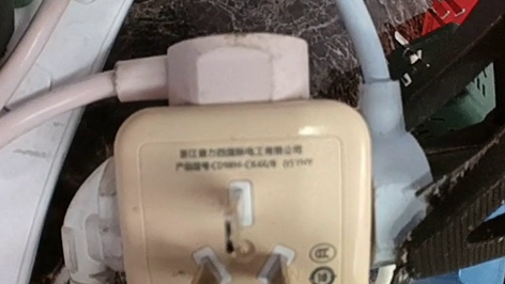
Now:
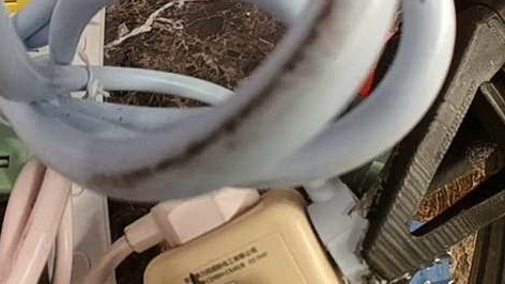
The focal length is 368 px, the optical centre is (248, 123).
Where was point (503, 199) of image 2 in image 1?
moved
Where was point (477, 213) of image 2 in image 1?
moved
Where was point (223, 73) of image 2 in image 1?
out of view
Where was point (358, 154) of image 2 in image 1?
moved
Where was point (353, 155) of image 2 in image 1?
moved
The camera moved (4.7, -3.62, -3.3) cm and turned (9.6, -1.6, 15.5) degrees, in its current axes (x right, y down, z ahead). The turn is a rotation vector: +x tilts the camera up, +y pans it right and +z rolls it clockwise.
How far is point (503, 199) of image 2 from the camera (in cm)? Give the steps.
In image 1: it moved, so can't triangulate
Depth by eye ≈ 9.1 cm
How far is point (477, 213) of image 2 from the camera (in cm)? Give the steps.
In image 1: it moved, so can't triangulate
Depth by eye ≈ 9.2 cm
